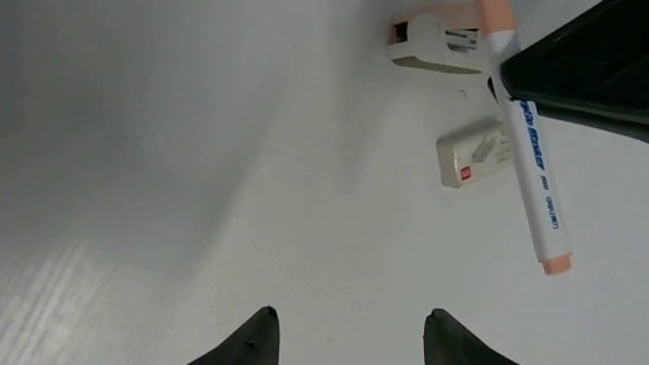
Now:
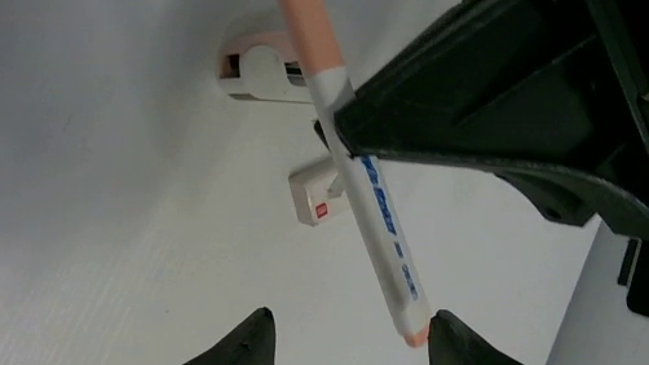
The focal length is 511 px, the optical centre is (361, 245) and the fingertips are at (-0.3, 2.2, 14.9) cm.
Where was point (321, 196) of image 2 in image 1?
[466, 159]
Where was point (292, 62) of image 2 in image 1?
[455, 30]
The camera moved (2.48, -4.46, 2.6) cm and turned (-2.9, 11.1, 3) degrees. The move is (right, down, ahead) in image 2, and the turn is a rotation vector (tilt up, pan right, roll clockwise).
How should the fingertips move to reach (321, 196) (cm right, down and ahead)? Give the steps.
Same point in image 1: (466, 159)
Lens distortion: small
Without the rotation = (466, 159) rotated by (2.9, -11.1, -3) degrees = (361, 131)
Parallax in y = 131 - 196 = -65 px
Pixels from centre = 131 - 245 = -114 px
Depth = (focal length · move down - pixels from centre · move ahead) / parallax = (511 · (-4.46) - (-114) · 2.6) / (-65) = (-2279.06 - (-296.4)) / (-65) = -1982.66 / (-65) = 30.5 cm
Right of the camera = (x - centre x) · depth / focal length = (321 - 361) · 30.5 / 511 = -2.4 cm
Down from the camera = (y - centre y) · depth / focal length = (196 - 245) · 30.5 / 511 = -2.9 cm
From the fingertips = (right, down, depth) - fingertips = (-2.4, -2.9, 30.5) - (-0.3, 2.2, 14.9) = (-2.1, -5.1, 15.6) cm
Between the fingers? no
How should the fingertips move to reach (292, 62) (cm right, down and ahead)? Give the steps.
Same point in image 1: (455, 30)
Lens distortion: small
Without the rotation = (455, 30) rotated by (2.9, -11.1, -3) degrees = (344, 0)
Parallax in y = 0 - 62 = -62 px
Pixels from centre = 0 - 245 = -245 px
Depth = (focal length · move down - pixels from centre · move ahead) / parallax = (511 · (-4.46) - (-245) · 2.6) / (-62) = (-2279.06 - (-637)) / (-62) = -1642.06 / (-62) = 26.5 cm
Right of the camera = (x - centre x) · depth / focal length = (292 - 361) · 26.5 / 511 = -3.6 cm
Down from the camera = (y - centre y) · depth / focal length = (62 - 245) · 26.5 / 511 = -9.5 cm
From the fingertips = (right, down, depth) - fingertips = (-3.6, -9.5, 26.5) - (-0.3, 2.2, 14.9) = (-3.3, -11.7, 11.6) cm
Between the fingers? no
